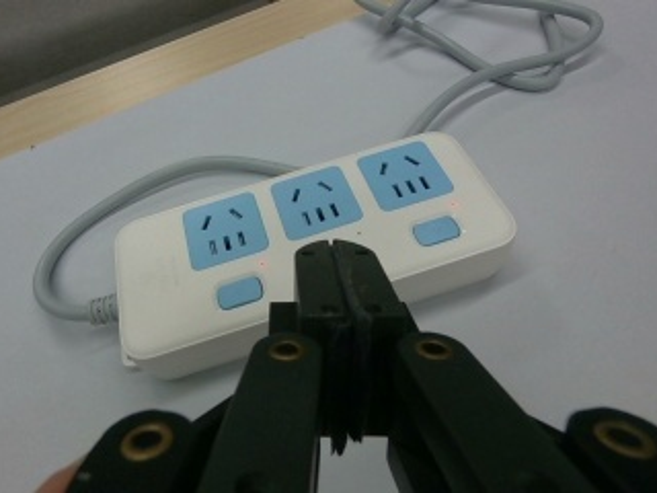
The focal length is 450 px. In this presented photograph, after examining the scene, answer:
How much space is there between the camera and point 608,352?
0.188 meters

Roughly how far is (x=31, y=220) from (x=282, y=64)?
0.627 ft

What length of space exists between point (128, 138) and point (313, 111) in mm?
120

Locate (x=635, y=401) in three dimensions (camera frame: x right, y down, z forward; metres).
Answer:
(0.116, 0.059, 0.177)

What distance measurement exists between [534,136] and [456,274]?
0.388 ft

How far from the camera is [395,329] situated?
78mm

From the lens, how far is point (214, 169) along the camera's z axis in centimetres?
25.4

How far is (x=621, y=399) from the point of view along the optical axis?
17.7 cm

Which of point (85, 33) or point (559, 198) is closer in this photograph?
point (559, 198)

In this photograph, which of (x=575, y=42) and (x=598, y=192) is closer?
(x=598, y=192)

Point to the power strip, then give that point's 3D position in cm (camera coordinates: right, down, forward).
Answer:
(169, 270), at (-6.8, 1.0, 18.5)

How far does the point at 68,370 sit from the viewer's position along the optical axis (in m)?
0.192

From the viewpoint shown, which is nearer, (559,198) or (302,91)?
(559,198)

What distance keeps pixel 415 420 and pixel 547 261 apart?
0.566ft

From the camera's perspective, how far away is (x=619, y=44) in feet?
0.993

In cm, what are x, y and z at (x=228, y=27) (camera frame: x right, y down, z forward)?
(-8.7, -19.1, 38.1)

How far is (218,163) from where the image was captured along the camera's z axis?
0.819ft

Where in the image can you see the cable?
[485, 68]

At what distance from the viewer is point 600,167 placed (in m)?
0.243
